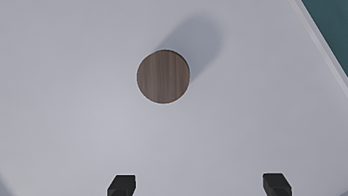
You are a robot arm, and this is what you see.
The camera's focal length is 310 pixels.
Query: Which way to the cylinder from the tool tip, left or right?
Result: Left.
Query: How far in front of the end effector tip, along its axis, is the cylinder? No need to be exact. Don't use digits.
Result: Three inches.
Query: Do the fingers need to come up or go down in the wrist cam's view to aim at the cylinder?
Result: Up.
